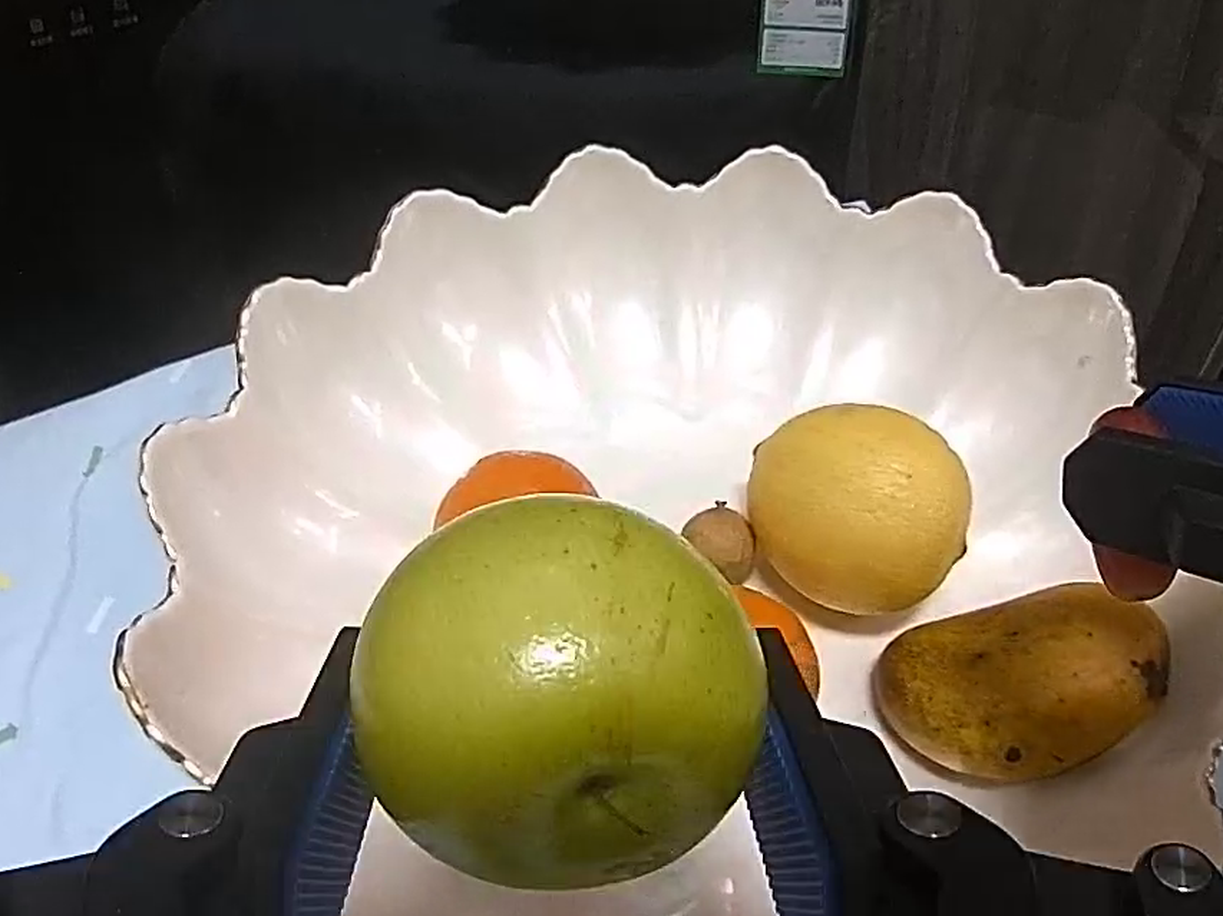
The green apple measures 0.04 metres across.
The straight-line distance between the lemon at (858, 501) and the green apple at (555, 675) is 0.14 metres.
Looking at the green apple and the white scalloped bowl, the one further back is the white scalloped bowl.
